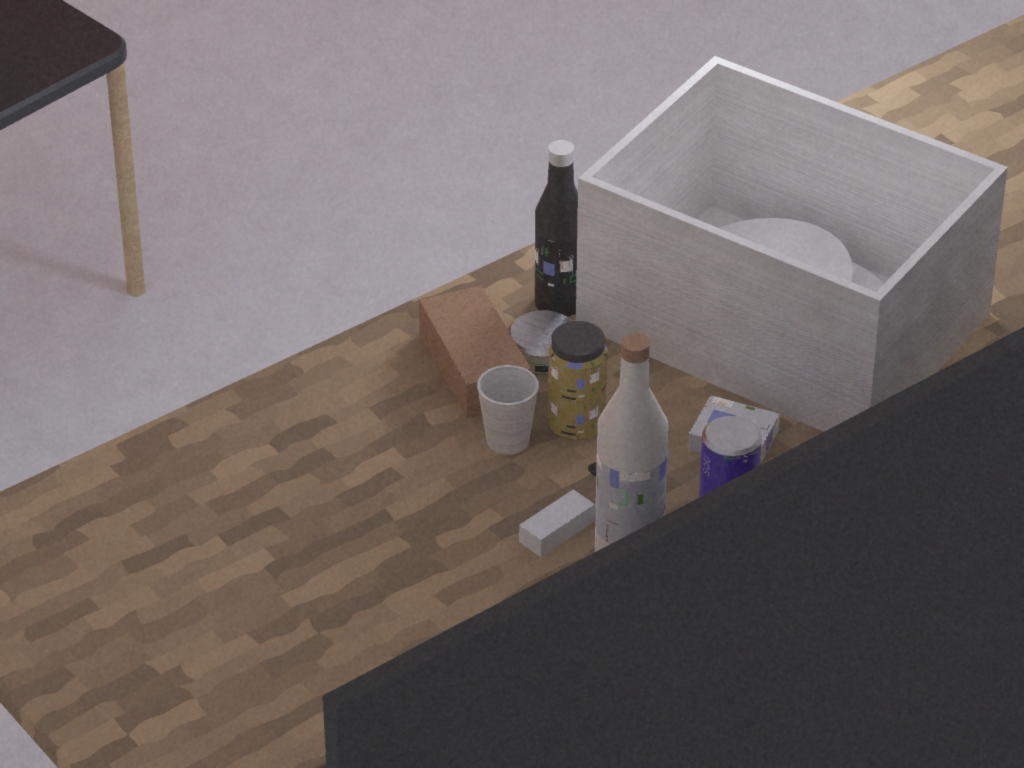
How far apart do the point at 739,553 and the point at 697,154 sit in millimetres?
1134

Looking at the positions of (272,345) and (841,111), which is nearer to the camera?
(841,111)

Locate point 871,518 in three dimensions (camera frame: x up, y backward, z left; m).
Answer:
(-0.127, -3.102, -0.338)

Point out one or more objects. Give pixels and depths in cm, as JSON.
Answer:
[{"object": "bottle", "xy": [557, 234], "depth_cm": 388.8}, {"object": "cup", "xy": [507, 407], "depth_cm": 372.0}]

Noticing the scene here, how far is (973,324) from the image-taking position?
3.94 m

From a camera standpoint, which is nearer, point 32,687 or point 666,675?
point 666,675

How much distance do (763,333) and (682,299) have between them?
0.360 feet

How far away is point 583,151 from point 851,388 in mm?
1718

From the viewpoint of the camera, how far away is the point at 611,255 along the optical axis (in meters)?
3.85

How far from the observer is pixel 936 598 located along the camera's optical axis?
325.5 centimetres

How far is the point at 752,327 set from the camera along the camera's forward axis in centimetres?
378.4

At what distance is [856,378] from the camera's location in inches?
146.89

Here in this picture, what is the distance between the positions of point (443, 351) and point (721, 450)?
0.42 m

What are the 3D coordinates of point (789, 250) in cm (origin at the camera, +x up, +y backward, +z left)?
(16.2, -399.4, -33.6)

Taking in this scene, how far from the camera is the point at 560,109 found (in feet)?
18.00

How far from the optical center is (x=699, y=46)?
562.8cm

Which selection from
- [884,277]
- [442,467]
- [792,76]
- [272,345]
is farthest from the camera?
[792,76]

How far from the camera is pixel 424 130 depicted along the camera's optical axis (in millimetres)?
5441
